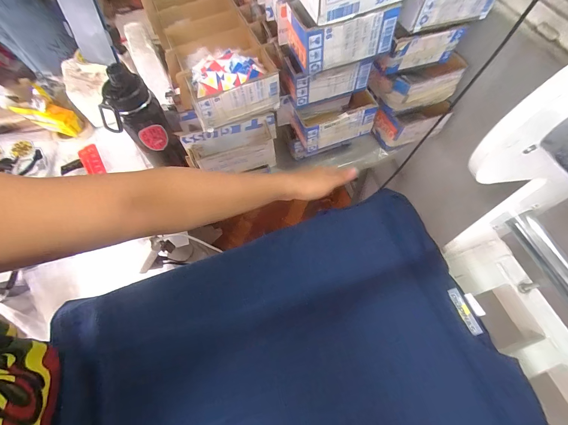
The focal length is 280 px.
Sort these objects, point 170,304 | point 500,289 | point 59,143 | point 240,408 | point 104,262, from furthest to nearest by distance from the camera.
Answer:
point 104,262
point 59,143
point 500,289
point 170,304
point 240,408

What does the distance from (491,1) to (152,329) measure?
753 millimetres

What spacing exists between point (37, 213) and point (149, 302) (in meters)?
0.22

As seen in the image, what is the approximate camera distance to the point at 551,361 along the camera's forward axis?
462 mm

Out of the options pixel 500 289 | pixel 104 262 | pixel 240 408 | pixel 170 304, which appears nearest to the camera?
pixel 240 408

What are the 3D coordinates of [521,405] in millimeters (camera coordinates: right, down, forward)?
(289, 236, 344)

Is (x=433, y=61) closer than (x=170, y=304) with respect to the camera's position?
No

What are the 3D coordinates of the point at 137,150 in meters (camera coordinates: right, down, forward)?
(-0.414, -0.177, 0.798)

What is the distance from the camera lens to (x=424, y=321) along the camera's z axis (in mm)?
385

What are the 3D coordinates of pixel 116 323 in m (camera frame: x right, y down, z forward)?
(-0.243, 0.161, 0.410)

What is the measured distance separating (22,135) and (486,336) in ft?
3.70

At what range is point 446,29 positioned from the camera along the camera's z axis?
1.659 ft

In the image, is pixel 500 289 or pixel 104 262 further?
pixel 104 262

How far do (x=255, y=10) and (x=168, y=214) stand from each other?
1.619 ft

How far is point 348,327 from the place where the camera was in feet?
1.26

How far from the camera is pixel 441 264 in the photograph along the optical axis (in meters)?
0.43

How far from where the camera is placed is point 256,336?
1.271 feet

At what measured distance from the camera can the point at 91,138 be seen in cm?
77.8

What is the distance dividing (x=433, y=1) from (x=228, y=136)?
406 millimetres

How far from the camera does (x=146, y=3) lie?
2.012 feet

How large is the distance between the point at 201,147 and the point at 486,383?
58.0cm

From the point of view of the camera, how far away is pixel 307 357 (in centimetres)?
37.2

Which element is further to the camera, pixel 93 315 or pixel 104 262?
pixel 104 262
